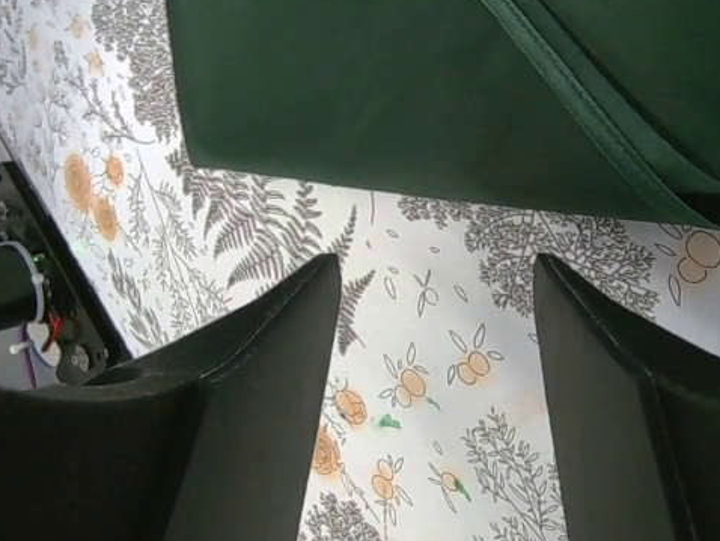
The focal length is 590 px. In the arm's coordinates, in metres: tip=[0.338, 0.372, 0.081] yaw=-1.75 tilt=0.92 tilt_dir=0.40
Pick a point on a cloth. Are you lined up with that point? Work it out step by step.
Cloth: at (434, 397)
Where the gripper would land, going straight down: (546, 226)
Error right in the image: about -0.050 m
Error up in the image: about -0.077 m
Image right, in the arm's axes = (cos(yaw), sin(yaw)) = (cos(-1.75), sin(-1.75)) = (-0.178, -0.984)
Image up, in the arm's axes = (-sin(yaw), cos(yaw)) = (0.984, -0.178)
Move = error right * image right + error up * image up = -0.050 * (-0.178, -0.984) + (-0.077) * (0.984, -0.178) = (-0.067, 0.063) m
Target = tip + move = (0.338, 0.372) + (-0.067, 0.063) = (0.271, 0.435) m
Length of the move = sqrt((-0.067)^2 + 0.063^2) = 0.092 m
Lined up (within 0.02 m)? 0.092 >= 0.02, so no
